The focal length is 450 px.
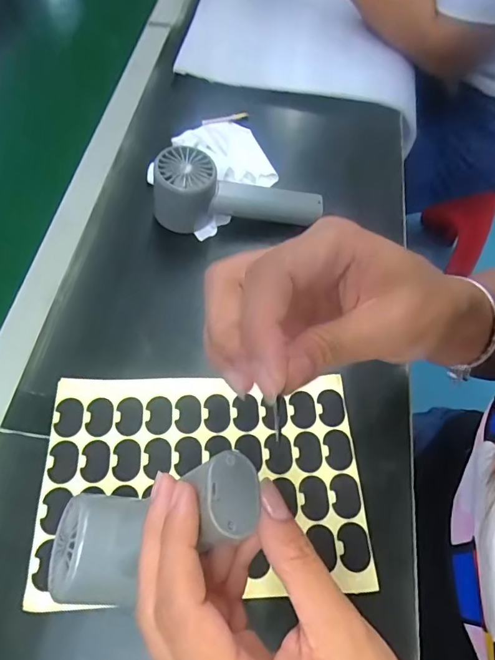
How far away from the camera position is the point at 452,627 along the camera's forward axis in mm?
341

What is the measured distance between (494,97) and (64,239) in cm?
60.1

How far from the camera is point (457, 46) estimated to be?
541 mm

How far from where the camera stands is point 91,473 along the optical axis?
31.5cm

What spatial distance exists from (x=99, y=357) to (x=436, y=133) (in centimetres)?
58.8

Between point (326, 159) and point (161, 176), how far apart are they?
0.230m

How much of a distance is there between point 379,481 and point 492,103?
0.580 metres

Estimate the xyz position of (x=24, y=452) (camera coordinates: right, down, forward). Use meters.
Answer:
(-0.162, 0.089, 0.325)

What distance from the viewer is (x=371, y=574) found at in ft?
0.939

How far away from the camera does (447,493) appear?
0.393 m

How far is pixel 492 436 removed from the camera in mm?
248

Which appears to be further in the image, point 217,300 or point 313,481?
point 313,481

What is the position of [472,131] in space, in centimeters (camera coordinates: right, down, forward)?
(33.5, -29.4, 66.5)

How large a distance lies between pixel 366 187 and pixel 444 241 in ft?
3.063

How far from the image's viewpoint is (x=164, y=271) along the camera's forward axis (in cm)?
40.5

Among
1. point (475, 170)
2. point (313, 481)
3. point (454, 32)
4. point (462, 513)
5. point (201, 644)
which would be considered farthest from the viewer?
point (475, 170)

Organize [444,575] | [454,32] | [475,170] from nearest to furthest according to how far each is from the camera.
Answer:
1. [444,575]
2. [454,32]
3. [475,170]

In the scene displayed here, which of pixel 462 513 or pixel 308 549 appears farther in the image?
pixel 462 513

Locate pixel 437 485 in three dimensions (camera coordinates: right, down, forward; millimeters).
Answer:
(169, 138, 399)

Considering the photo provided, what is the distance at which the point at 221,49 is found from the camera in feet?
2.368

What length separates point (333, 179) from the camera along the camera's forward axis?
1.814 feet

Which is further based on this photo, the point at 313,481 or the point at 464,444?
the point at 464,444

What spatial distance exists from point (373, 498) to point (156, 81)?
1.653 feet
